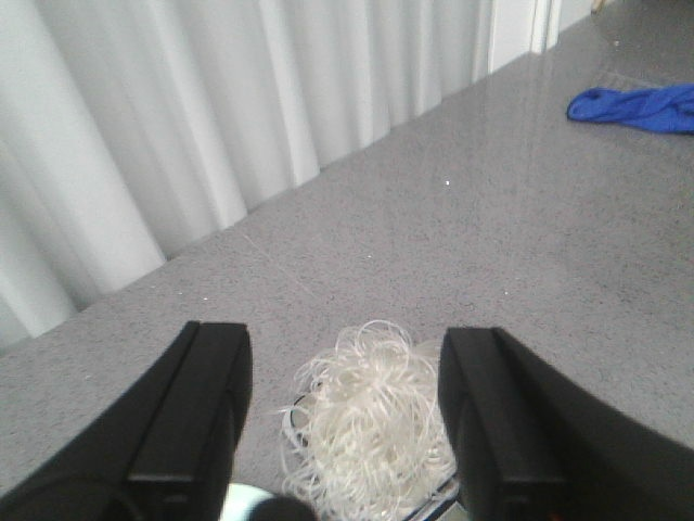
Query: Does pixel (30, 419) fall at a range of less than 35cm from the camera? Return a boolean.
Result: False
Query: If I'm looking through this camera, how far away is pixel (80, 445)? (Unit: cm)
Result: Relative to the camera, pixel (80, 445) sits at a depth of 7.5cm.
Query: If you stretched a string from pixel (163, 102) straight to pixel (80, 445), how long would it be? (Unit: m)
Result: The straight-line distance between pixel (163, 102) and pixel (80, 445) is 0.601m.
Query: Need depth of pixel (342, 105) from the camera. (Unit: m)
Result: Pixel (342, 105) is at a depth of 0.807m.
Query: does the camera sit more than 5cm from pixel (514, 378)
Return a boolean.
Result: True
